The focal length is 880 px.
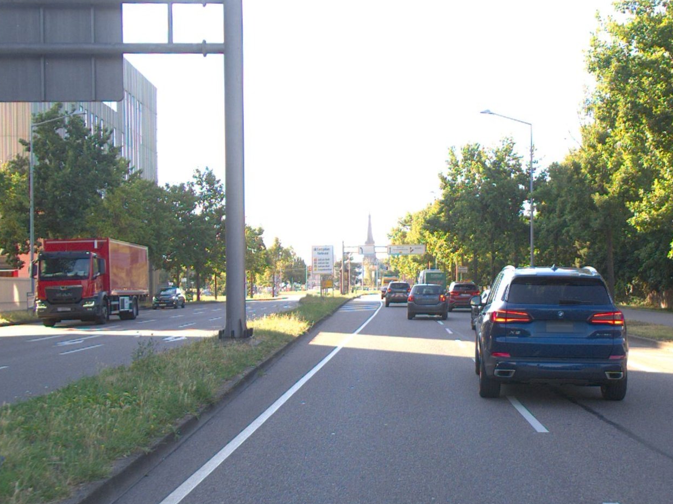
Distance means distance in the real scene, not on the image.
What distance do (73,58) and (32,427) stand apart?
13053 millimetres

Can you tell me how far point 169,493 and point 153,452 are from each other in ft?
2.66

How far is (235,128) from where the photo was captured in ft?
60.5

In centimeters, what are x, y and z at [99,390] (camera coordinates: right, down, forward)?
(-265, 149, 1005)

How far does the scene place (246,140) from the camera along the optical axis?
734 inches

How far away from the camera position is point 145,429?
7731mm

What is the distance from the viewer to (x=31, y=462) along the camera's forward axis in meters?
6.26

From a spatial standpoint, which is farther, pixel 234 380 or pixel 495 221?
pixel 495 221

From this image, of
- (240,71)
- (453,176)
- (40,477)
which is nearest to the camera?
(40,477)

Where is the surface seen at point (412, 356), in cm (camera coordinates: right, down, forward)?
(159, 211, 1845)

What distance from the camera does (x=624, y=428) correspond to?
367 inches

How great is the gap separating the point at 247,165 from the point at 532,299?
30.7 ft

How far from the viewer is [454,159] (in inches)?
2758

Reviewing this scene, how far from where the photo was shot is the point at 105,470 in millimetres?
6164

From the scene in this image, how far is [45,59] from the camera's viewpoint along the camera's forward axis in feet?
62.5

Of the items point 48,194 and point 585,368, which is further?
point 48,194

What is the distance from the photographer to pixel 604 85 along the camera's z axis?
20.2 m

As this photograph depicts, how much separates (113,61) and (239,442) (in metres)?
12.5

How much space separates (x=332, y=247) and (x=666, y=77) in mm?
45439

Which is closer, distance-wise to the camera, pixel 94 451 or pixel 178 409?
pixel 94 451

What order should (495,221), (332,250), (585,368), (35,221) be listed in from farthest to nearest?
1. (332,250)
2. (495,221)
3. (35,221)
4. (585,368)

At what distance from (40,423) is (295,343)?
13229 mm

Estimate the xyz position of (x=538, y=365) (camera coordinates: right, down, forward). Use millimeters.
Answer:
(2439, 1305, 10411)
